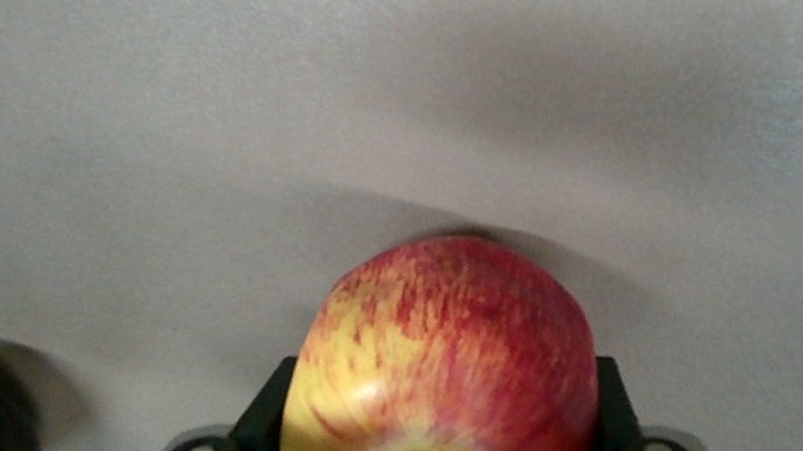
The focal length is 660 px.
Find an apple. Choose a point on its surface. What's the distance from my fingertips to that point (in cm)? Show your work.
Where the fingertips would meet: at (447, 409), depth ≈ 16.4 cm
Apple: at (439, 417), depth ≈ 11.4 cm
Forward = object depth - fingertip depth = 11.4 - 16.4 = -5.0 cm
Right of the fingertips ≈ 0.2 cm
Down from the fingertips ≈ -1.8 cm
Total distance = √(forward² + right² + down²) = √((-5.0)² + 0.2² + (-1.8)²) = 5.3 cm
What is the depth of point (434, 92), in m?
0.165
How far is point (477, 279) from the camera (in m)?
0.132
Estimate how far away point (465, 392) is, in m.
0.114
